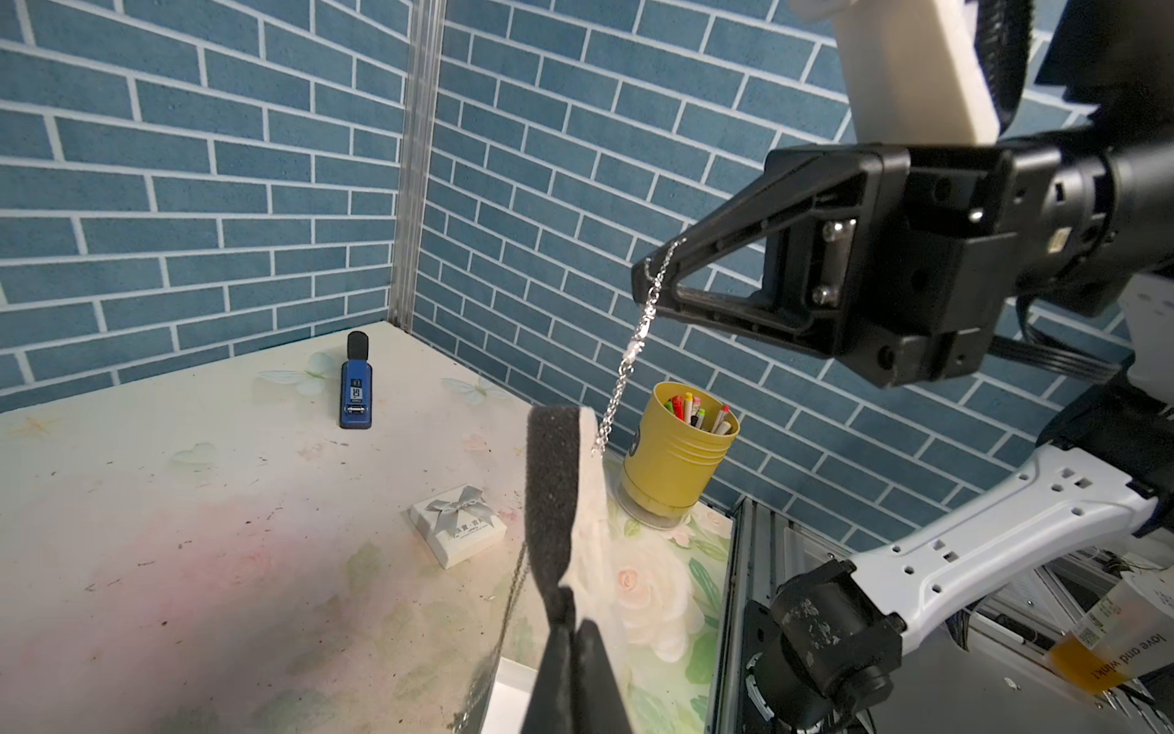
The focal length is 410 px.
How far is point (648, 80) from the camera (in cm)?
54.3
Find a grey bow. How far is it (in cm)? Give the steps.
Position in the image: (471, 503)
Opposite edges: (437, 519), (482, 501)
Span in the image = sqrt((482 - 437)^2 + (519 - 501)^2) = 48 px
Actual span: about 4.9 cm
Depth = focal length * actual span / span in the image = 410 * 4.9 / 48 = 41.9 cm
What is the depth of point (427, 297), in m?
0.805
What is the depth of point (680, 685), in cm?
38.8
